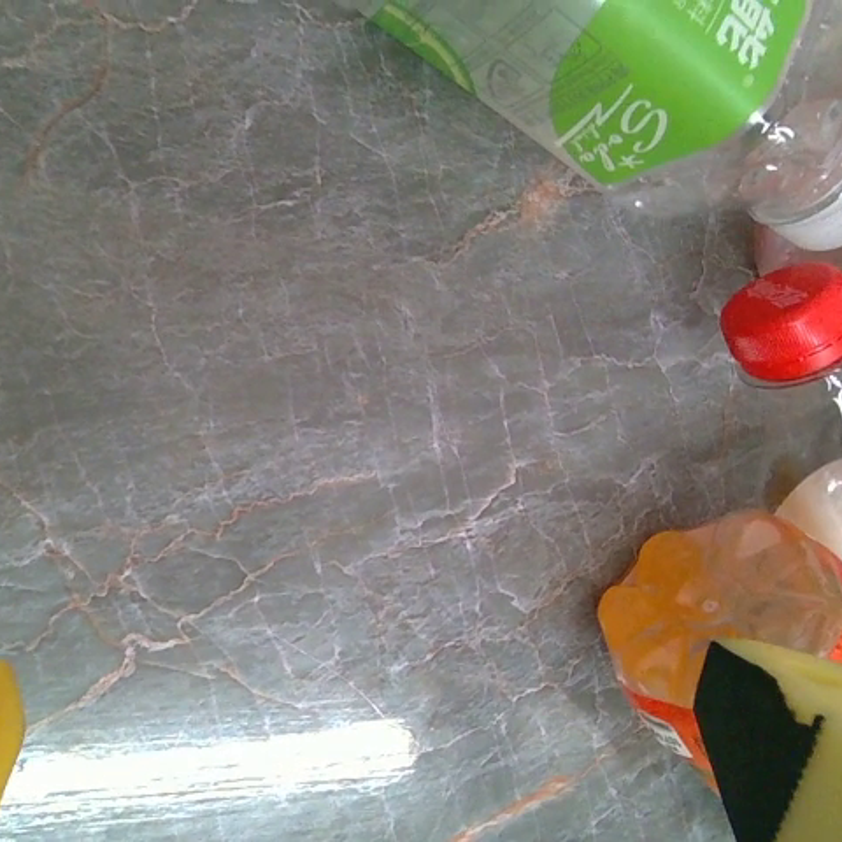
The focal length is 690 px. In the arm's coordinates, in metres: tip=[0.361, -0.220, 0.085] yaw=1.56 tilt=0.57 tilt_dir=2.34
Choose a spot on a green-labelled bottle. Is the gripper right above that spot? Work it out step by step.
Green-labelled bottle: at (620, 71)
Where the gripper would land: (229, 557)
Gap right in the image ≈ 0.070 m
Gap up in the image ≈ 0.102 m
Image right, in the arm's axes = (cos(yaw), sin(yaw)) = (cos(1.56), sin(1.56)) = (0.011, 1.000)
Image up, in the arm's axes = (-sin(yaw), cos(yaw)) = (-1.000, 0.011)
Move = gap right · image right + gap up · image up = 0.070 · (0.011, 1.000) + 0.102 · (-1.000, 0.011) = (-0.101, 0.071) m
New position = tip + move = (0.361, -0.220) + (-0.101, 0.071) = (0.260, -0.149) m
Distance to move = √((-0.101)² + 0.071²) = 0.123 m
Lined up (within 0.02 m)? 0.123 ≥ 0.02, so no
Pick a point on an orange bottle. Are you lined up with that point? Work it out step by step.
Orange bottle: at (734, 614)
Where the gripper would land: (229, 557)
Gap right in the image ≈ 0.111 m
Gap up in the image ≈ -0.017 m
Image right, in the arm's axes = (cos(yaw), sin(yaw)) = (cos(1.56), sin(1.56)) = (0.011, 1.000)
Image up, in the arm's axes = (-sin(yaw), cos(yaw)) = (-1.000, 0.011)
Move = gap right · image right + gap up · image up = 0.111 · (0.011, 1.000) + (-0.017) · (-1.000, 0.011) = (0.018, 0.111) m
New position = tip + move = (0.361, -0.220) + (0.018, 0.111) = (0.379, -0.109) m
Distance to move = √(0.018² + 0.111²) = 0.112 m
Lined up (within 0.02 m)? 0.112 ≥ 0.02, so no
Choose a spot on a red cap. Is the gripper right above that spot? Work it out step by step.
Red cap: at (792, 321)
Where the gripper would land: (229, 557)
Gap right in the image ≈ 0.129 m
Gap up in the image ≈ 0.053 m
Image right, in the arm's axes = (cos(yaw), sin(yaw)) = (cos(1.56), sin(1.56)) = (0.011, 1.000)
Image up, in the arm's axes = (-sin(yaw), cos(yaw)) = (-1.000, 0.011)
Move = gap right · image right + gap up · image up = 0.129 · (0.011, 1.000) + 0.053 · (-1.000, 0.011) = (-0.052, 0.130) m
New position = tip + move = (0.361, -0.220) + (-0.052, 0.130) = (0.309, -0.090) m
Distance to move = √((-0.052)² + 0.130²) = 0.140 m
Lined up (within 0.02 m)? 0.140 ≥ 0.02, so no
